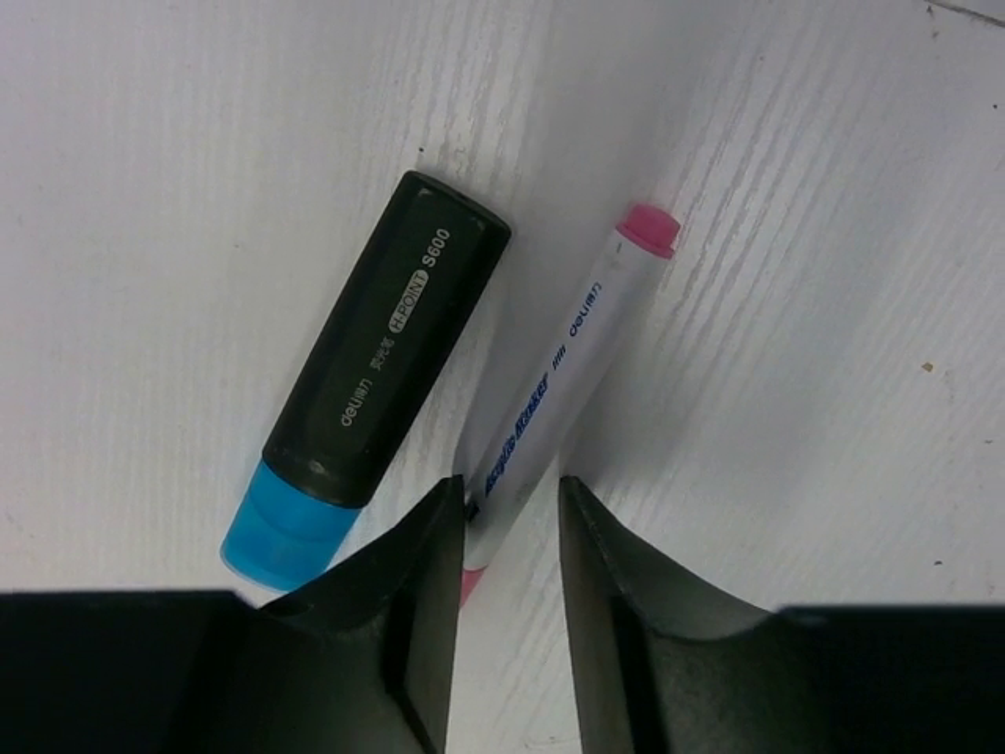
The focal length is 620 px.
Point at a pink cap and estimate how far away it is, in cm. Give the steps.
Pixel: (650, 228)
Edges: (628, 214), (673, 241)
Size in pixels = sqrt((673 - 628)**2 + (241 - 214)**2) = 52 px
Real size ~ 1.1 cm
Distance = focal length * real size / size in pixels = 620 * 1.1 / 52 = 13.1 cm
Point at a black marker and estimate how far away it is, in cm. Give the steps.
Pixel: (424, 267)
Edges: (307, 361), (413, 416)
Size in pixels = sqrt((413 - 307)**2 + (416 - 361)**2) = 119 px
Real size ~ 2.5 cm
Distance = focal length * real size / size in pixels = 620 * 2.5 / 119 = 13.0 cm
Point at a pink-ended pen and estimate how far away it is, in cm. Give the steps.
Pixel: (625, 274)
Edges: (522, 382), (577, 416)
Size in pixels = sqrt((577 - 522)**2 + (416 - 382)**2) = 65 px
Real size ~ 1.4 cm
Distance = focal length * real size / size in pixels = 620 * 1.4 / 65 = 13.4 cm
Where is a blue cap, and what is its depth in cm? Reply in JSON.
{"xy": [285, 538], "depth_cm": 14.6}
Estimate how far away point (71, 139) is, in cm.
13.1
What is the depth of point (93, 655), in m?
0.034
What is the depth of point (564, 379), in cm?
13.1
